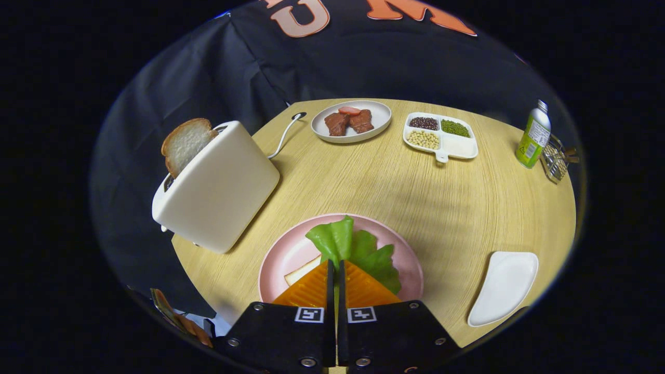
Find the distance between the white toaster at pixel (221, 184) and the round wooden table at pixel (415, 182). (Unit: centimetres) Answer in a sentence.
The distance from the white toaster at pixel (221, 184) to the round wooden table at pixel (415, 182) is 30.3 cm.
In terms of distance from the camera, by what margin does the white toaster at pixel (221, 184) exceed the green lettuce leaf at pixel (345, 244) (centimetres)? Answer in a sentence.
In this image, the white toaster at pixel (221, 184) is behind the green lettuce leaf at pixel (345, 244) by roughly 5.7 cm.
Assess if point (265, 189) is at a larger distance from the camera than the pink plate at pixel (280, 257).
Yes.
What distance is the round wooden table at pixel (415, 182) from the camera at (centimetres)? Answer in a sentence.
The round wooden table at pixel (415, 182) appears at a camera distance of 25.7 cm.
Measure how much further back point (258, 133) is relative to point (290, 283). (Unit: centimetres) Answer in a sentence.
Along the optical axis, point (258, 133) is offset behind point (290, 283) by 36.8 cm.
